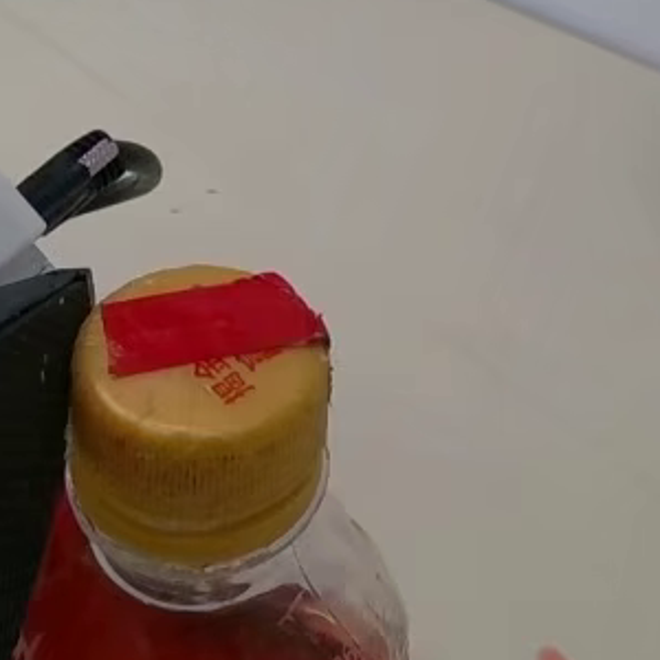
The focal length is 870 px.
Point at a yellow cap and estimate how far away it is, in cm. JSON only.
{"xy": [201, 456], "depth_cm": 8.0}
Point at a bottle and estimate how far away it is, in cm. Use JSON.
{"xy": [214, 599], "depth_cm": 10.0}
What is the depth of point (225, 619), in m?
0.102
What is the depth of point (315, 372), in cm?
9.0
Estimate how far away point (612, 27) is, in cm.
70.9
